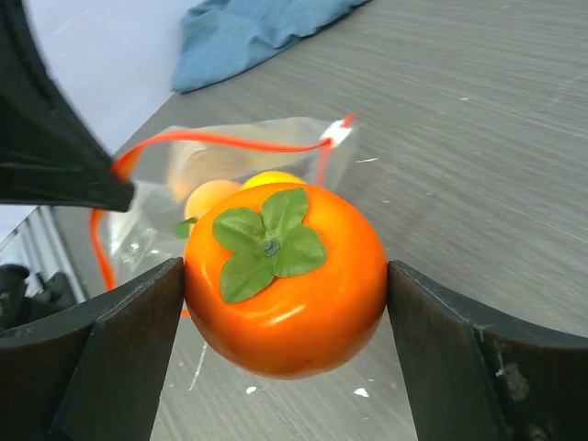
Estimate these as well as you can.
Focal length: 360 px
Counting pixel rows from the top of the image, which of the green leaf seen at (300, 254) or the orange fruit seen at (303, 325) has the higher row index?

the orange fruit

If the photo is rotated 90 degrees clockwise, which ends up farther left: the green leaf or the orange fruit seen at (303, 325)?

the orange fruit

